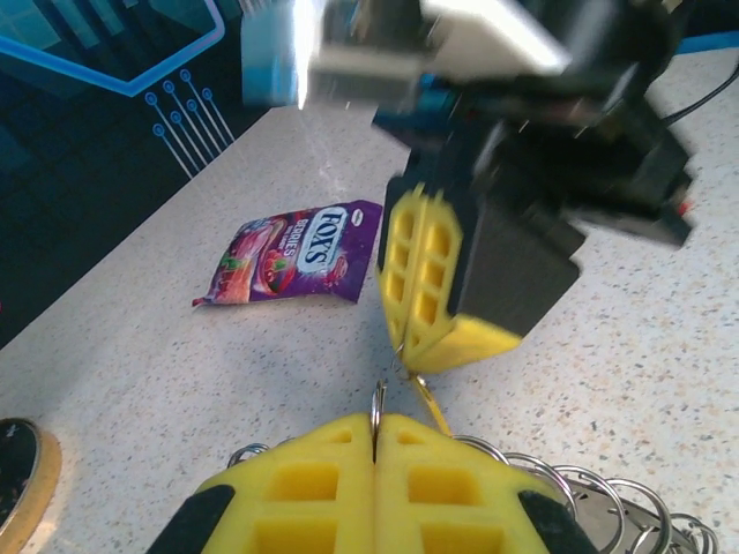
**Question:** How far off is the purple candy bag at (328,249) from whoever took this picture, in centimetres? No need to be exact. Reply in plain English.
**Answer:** Close to 40 centimeters.

